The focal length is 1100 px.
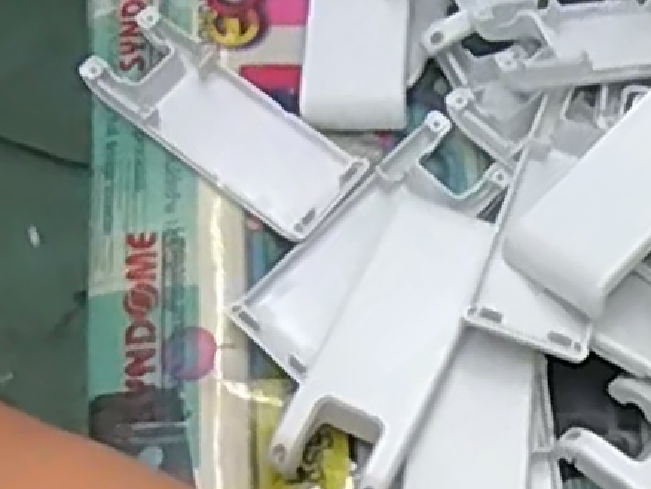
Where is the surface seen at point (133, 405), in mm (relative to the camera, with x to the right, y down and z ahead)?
(-63, 52, 361)

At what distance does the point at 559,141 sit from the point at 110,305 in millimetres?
164

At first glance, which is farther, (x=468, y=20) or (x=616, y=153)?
(x=468, y=20)

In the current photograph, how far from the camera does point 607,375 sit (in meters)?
0.355

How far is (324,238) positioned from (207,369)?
0.060 meters

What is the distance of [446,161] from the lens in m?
0.400

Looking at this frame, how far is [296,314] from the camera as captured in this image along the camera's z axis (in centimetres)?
37.3

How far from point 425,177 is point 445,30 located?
0.055 meters

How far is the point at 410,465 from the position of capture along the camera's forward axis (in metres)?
0.335

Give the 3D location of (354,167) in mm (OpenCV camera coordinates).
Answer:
(10, -27, 385)

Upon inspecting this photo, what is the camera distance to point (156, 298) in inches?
14.80

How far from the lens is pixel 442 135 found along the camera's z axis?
395 mm

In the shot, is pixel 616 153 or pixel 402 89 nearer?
pixel 616 153

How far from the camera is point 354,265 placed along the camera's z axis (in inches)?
14.63

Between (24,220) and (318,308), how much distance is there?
35.89 inches

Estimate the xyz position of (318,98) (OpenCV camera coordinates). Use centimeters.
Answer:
(-0.2, -5.4, 40.4)

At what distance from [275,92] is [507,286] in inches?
4.83

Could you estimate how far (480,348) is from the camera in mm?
350

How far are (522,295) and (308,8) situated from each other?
5.76 inches

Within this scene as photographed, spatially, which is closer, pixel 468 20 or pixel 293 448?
pixel 293 448

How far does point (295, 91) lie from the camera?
0.409 metres
